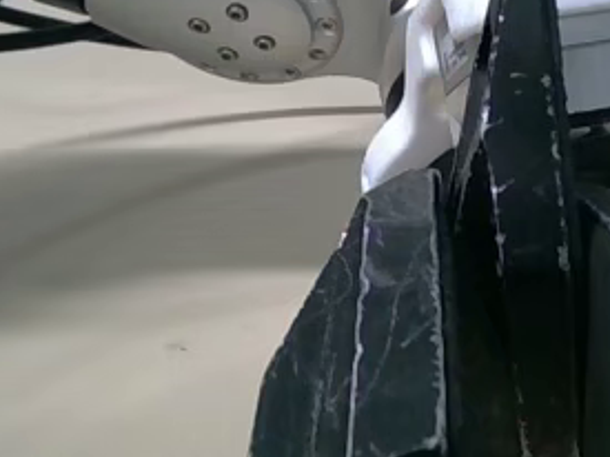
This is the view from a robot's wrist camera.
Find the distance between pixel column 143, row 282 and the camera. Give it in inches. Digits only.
9.8
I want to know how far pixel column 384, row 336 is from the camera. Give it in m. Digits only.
0.065
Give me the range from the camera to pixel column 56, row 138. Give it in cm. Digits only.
31.3
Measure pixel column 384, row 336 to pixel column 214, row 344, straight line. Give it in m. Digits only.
0.166
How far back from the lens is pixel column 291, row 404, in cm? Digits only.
6.5
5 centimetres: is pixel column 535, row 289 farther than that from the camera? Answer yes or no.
Yes.
